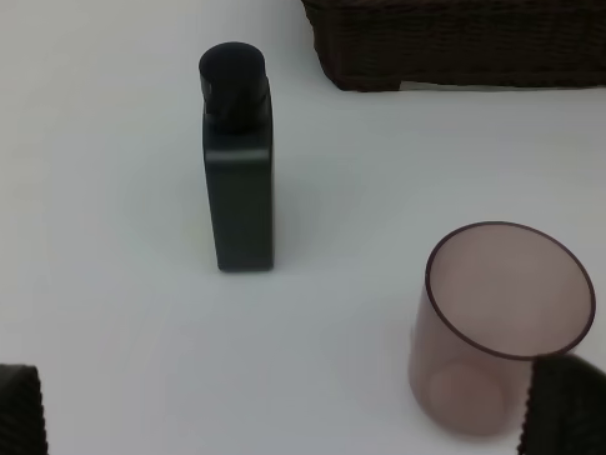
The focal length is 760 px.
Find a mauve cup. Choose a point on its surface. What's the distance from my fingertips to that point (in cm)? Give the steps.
Where the fingertips would meet: at (284, 383), depth ≈ 12.4 cm
Mauve cup: at (509, 299), depth ≈ 35.2 cm
Forward = object depth - fingertip depth = 35.2 - 12.4 = 22.8 cm
Right of the fingertips ≈ 11.0 cm
Down from the fingertips ≈ 1.6 cm
Straight-line distance = √(forward² + right² + down²) = √(22.8² + 11.0² + 1.6²) = 25.4 cm
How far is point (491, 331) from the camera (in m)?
0.369
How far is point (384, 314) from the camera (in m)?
0.418
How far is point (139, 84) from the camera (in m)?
0.543
